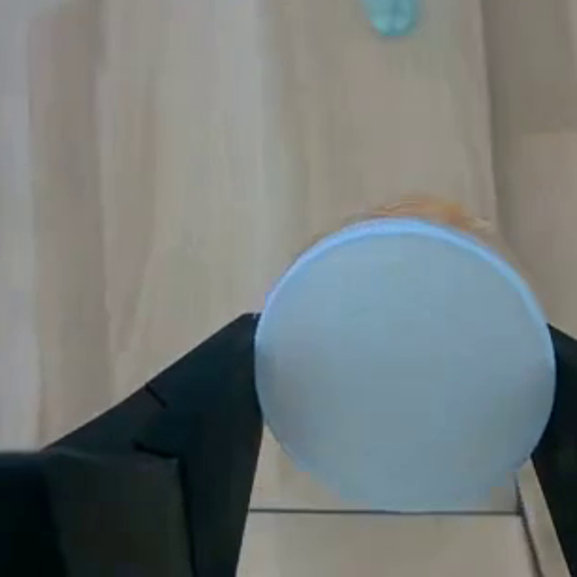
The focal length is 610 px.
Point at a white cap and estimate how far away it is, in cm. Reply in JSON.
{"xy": [408, 367], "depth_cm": 8.8}
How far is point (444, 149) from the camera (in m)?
0.290
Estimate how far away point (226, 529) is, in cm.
6.7
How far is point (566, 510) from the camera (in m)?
0.082
